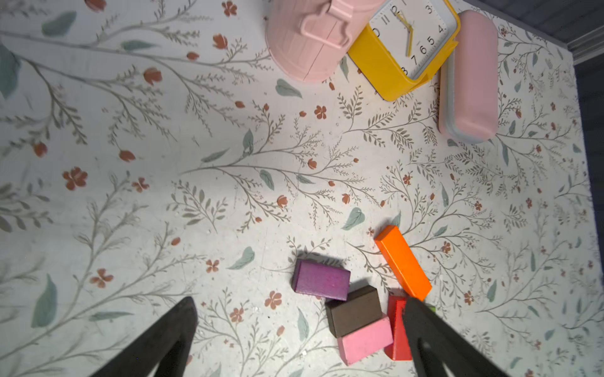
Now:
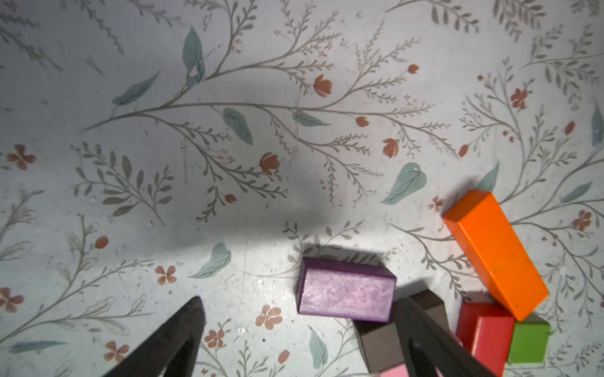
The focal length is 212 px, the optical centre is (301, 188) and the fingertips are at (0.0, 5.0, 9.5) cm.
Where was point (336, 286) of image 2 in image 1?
[317, 276]
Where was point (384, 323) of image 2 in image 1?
[344, 301]
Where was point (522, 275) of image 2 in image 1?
[416, 275]
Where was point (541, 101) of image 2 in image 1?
[417, 182]
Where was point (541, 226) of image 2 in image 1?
[426, 249]
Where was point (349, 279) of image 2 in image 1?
[324, 271]
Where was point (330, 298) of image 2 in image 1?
[313, 283]
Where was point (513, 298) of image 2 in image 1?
[414, 290]
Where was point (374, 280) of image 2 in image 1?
[338, 273]
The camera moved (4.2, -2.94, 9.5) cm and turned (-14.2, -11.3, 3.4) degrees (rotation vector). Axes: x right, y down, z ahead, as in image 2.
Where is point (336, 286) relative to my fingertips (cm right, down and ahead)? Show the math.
Same point in image 1: (317, 276)
Lens distortion: small
Without the rotation = (317, 276) rotated by (14.2, 11.3, -3.4) degrees = (361, 219)
Shift in y = 219 - 286 = -67 px
Pixels from centre = 219 - 188 = 31 px
Depth = (focal length * move down - pixels from centre * move ahead) / shift = (212 * (-2.94) - 31 * 9.5) / (-67) = (-623.28 - 294.5) / (-67) = -917.78 / (-67) = 13.7 cm
Right of the camera ≈ 2.3 cm
Down from the camera ≈ 5.9 cm
Offset = (right, down, depth) - fingertips = (2.3, 5.9, 13.7) - (0.0, 5.0, 9.5) = (2.3, 0.9, 4.2) cm
Would the fingertips close on that exact spot? no
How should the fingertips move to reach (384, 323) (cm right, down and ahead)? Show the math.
Same point in image 1: (344, 301)
Lens distortion: small
Without the rotation = (344, 301) rotated by (14.2, 11.3, -3.4) degrees = (389, 241)
Shift in y = 241 - 323 = -82 px
Pixels from centre = 241 - 188 = 53 px
Depth = (focal length * move down - pixels from centre * move ahead) / shift = (212 * (-2.94) - 53 * 9.5) / (-82) = (-623.28 - 503.5) / (-82) = -1126.78 / (-82) = 13.7 cm
Right of the camera ≈ 5.4 cm
Down from the camera ≈ 8.1 cm
Offset = (right, down, depth) - fingertips = (5.4, 8.1, 13.7) - (0.0, 5.0, 9.5) = (5.4, 3.1, 4.2) cm
Would the fingertips close on that exact spot? no
